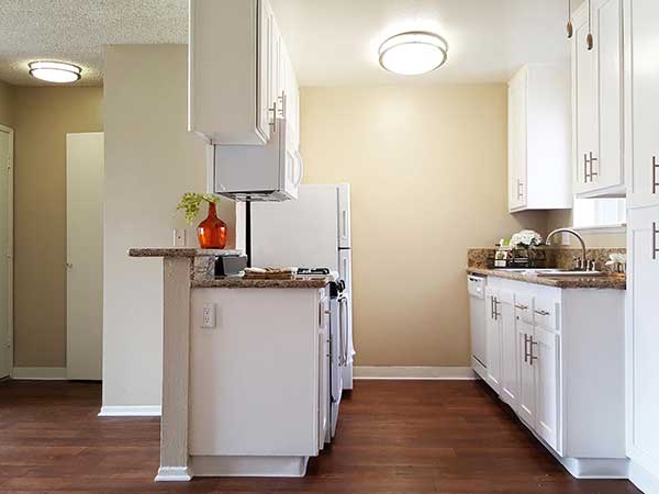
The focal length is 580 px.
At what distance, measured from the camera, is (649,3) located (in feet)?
7.51

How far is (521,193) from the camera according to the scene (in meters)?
4.32

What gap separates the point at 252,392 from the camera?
263 centimetres

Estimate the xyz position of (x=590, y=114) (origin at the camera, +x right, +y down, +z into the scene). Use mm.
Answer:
(1337, -678, 2899)

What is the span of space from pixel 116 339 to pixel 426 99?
118 inches

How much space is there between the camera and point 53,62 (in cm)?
430

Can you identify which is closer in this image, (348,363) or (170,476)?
(170,476)

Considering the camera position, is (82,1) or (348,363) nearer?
(82,1)

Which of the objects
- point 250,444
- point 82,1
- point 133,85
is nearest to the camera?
point 250,444

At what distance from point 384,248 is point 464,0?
6.95 ft

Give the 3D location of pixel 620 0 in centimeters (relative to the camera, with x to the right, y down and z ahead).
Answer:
(131, -111, 255)

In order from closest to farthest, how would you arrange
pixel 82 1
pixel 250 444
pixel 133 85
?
pixel 250 444
pixel 82 1
pixel 133 85

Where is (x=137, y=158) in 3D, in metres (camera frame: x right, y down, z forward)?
(-1.27, -0.59, 3.89)

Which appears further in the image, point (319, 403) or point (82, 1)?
point (82, 1)

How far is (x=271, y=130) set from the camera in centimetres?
302

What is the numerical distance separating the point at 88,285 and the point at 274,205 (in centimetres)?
179

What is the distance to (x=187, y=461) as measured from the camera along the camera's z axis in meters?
2.65

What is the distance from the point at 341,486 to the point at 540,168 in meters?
2.78

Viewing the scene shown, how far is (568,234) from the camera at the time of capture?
4.12 m

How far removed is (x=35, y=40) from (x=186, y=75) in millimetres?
1008

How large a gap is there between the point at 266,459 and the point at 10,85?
13.0 ft

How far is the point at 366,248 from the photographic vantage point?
477 centimetres

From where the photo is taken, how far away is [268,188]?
2.97m
